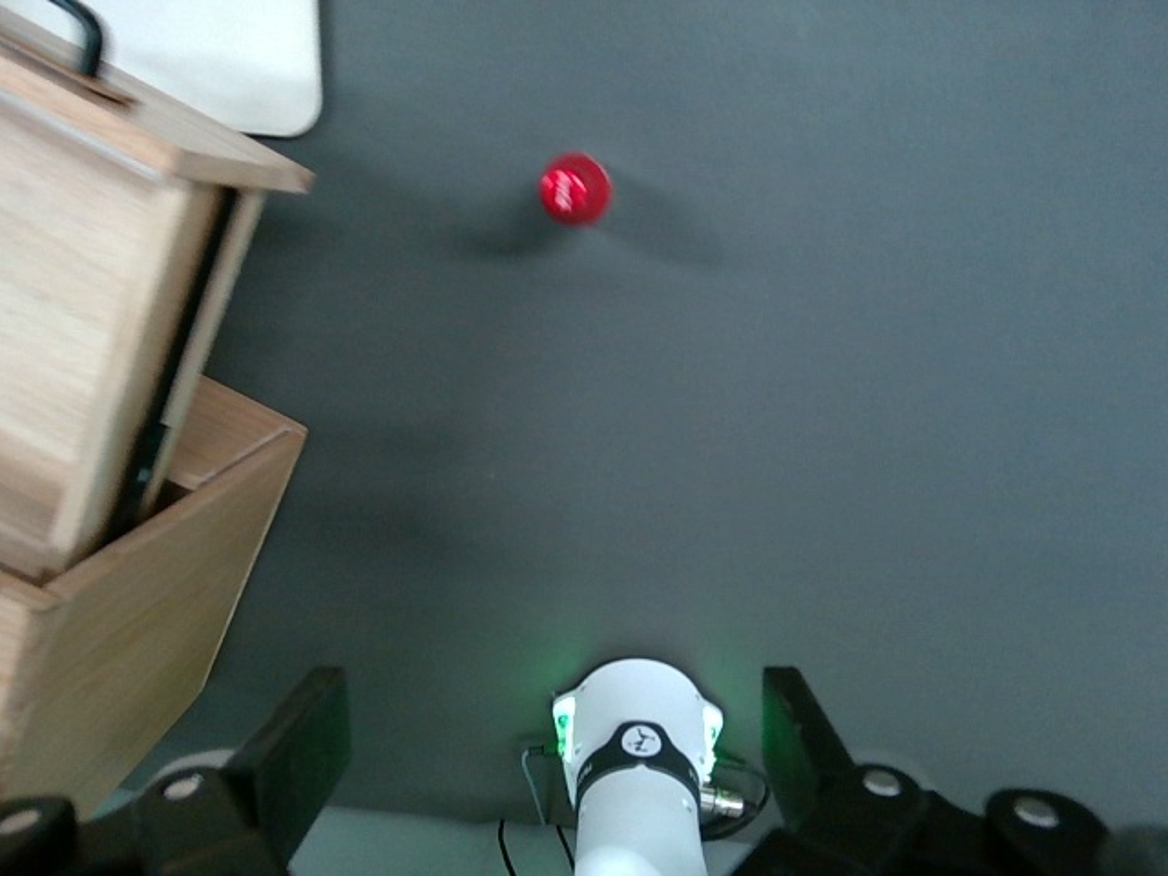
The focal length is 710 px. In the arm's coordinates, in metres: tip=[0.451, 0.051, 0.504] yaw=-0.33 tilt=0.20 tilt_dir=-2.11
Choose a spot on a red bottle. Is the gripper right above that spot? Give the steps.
Red bottle: pixel (575, 188)
Where the gripper would land: (606, 312)
Error right in the picture ≈ -0.012 m
Error up in the picture ≈ 0.107 m
Picture right, in the arm's axes = (cos(yaw), sin(yaw)) = (cos(-0.33), sin(-0.33)) = (0.946, -0.324)
Picture up, in the arm's axes = (-sin(yaw), cos(yaw)) = (0.324, 0.946)
Move = error right × picture right + error up × picture up = -0.012 × (0.946, -0.324) + 0.107 × (0.324, 0.946) = (0.023, 0.105) m
New position = tip + move = (0.451, 0.051) + (0.023, 0.105) = (0.474, 0.156) m
Length of the move = √(0.023² + 0.105²) = 0.107 m
Lined up (within 0.02 m)? 0.107 ≥ 0.02, so no
